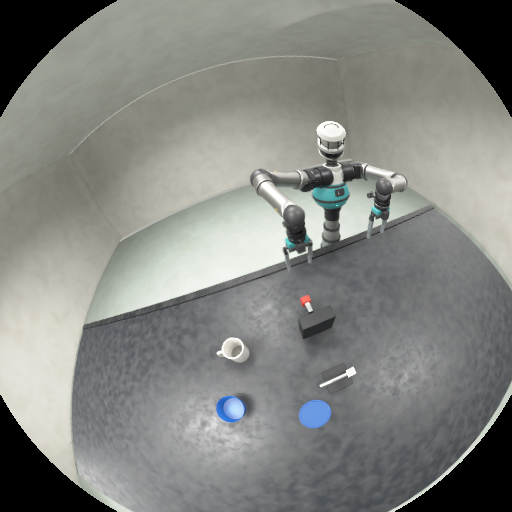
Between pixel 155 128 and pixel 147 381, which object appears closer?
pixel 147 381

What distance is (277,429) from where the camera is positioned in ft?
1.31

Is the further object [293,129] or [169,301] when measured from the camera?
[293,129]

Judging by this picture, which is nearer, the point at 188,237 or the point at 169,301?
the point at 169,301

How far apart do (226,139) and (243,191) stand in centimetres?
137.3

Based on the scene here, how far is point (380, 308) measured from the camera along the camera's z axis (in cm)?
61.4

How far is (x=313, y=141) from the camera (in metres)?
3.85

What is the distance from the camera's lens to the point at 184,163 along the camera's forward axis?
3596 millimetres

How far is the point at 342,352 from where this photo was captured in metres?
0.55

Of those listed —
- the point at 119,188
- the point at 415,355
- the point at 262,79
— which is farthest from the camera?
the point at 119,188

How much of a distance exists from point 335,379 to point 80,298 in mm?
4437

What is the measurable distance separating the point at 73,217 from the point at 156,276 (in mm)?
3003

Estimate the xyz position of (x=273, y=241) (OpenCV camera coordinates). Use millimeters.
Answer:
(245, -203, 2435)

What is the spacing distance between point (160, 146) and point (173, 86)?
1522 millimetres

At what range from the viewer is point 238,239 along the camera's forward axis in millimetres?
2666

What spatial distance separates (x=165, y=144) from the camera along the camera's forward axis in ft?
10.32

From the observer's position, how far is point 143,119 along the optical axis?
255.0 cm

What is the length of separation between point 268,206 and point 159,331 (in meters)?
2.81

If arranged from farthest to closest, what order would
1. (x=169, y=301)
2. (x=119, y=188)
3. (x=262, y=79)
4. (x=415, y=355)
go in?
(x=119, y=188), (x=262, y=79), (x=169, y=301), (x=415, y=355)

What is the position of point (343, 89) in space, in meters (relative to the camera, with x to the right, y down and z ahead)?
(2.384, -4.536, 2.784)

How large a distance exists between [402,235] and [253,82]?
4314 millimetres

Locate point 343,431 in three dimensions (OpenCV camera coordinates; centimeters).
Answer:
(30.1, 60.4, 32.7)

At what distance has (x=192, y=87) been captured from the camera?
2394 mm
